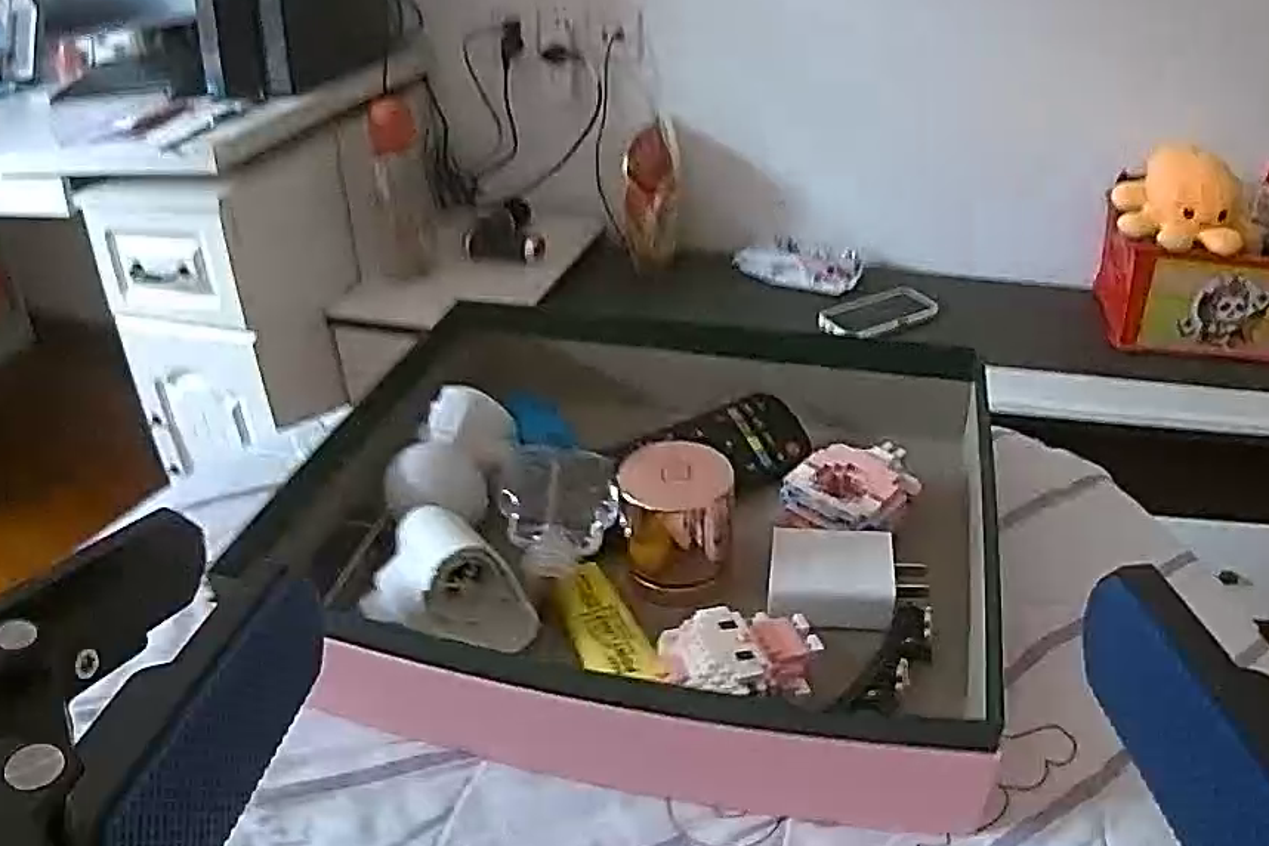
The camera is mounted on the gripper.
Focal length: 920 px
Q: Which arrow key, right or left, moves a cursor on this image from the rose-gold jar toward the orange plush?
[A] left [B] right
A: B
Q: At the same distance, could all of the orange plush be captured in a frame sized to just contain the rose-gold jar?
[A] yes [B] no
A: B
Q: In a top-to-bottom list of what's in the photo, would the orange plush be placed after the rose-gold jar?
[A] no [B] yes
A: A
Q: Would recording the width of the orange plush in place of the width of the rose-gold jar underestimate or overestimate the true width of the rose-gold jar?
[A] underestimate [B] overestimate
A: B
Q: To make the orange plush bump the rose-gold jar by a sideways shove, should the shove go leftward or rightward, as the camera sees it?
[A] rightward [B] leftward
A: B
